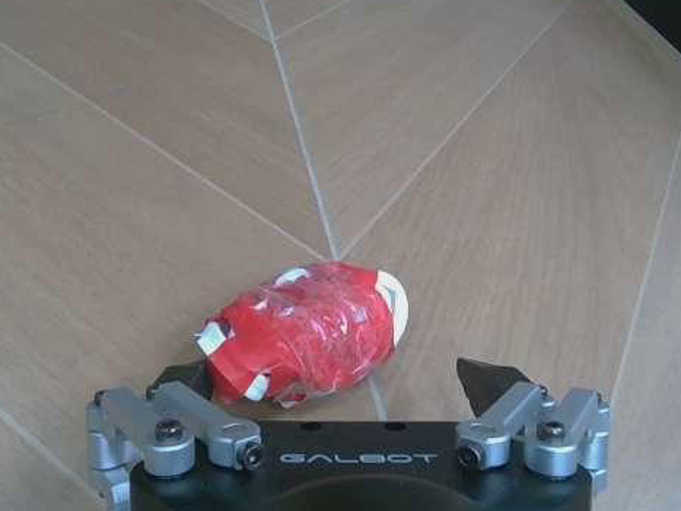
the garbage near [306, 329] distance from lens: 194 mm
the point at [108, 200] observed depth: 263 mm
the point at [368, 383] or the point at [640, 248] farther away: the point at [640, 248]
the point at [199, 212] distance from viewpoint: 274 mm
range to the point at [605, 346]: 293 mm
